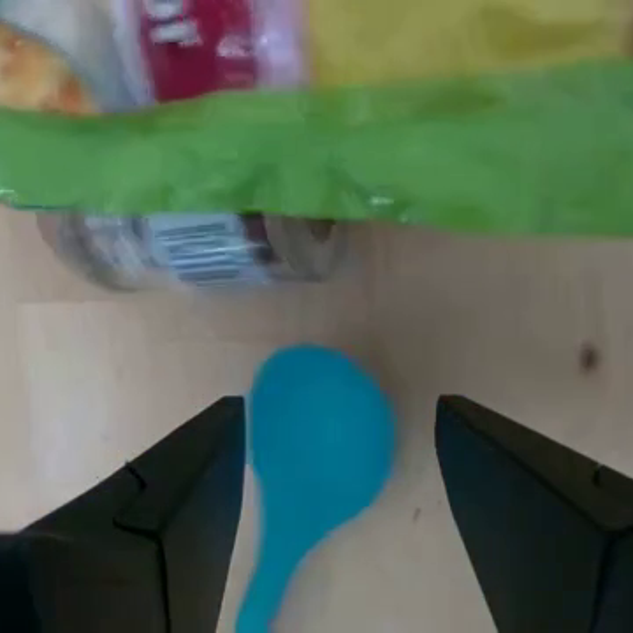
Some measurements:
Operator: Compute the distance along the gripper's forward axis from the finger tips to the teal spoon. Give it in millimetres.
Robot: Around 24mm forward.
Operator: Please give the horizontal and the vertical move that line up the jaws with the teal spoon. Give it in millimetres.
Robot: Needs 2mm left and 22mm down to point at the teal spoon.
